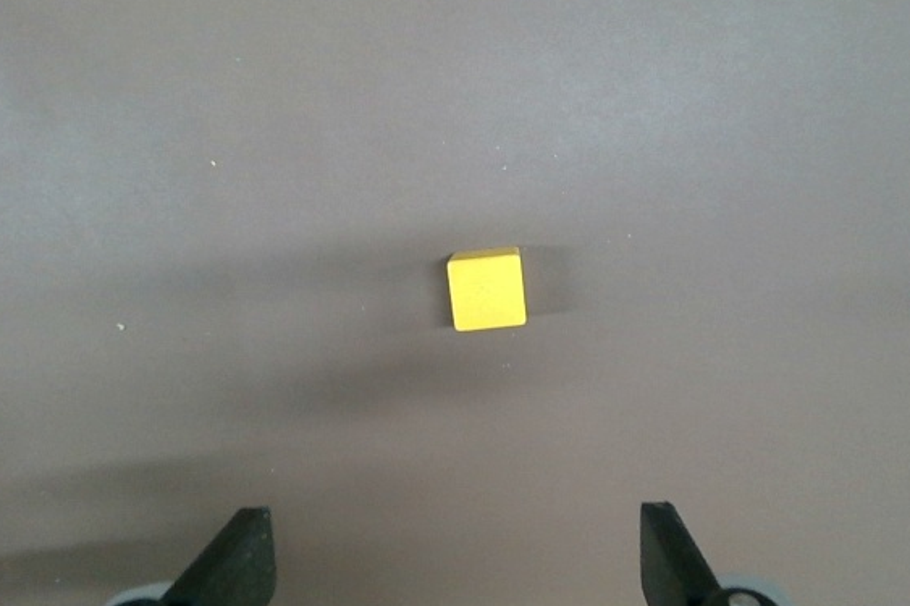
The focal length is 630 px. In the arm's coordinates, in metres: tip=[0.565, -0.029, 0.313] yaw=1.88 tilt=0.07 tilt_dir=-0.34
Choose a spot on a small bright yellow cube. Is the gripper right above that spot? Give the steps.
Small bright yellow cube: pixel (485, 278)
Where the gripper would land: (496, 303)
Error right in the image ≈ -0.007 m
Error up in the image ≈ 0.018 m
Image right, in the arm's axes = (cos(yaw), sin(yaw)) = (cos(1.88), sin(1.88)) = (-0.304, 0.953)
Image up, in the arm's axes = (-sin(yaw), cos(yaw)) = (-0.953, -0.304)
Move = error right × image right + error up × image up = -0.007 × (-0.304, 0.953) + 0.018 × (-0.953, -0.304) = (-0.015, -0.012) m
Target = tip + move = (0.565, -0.029) + (-0.015, -0.012) = (0.550, -0.041) m
Distance to move = √((-0.015)² + (-0.012)²) = 0.019 m
Lined up (within 0.02 m)? 0.019 < 0.02, so yes
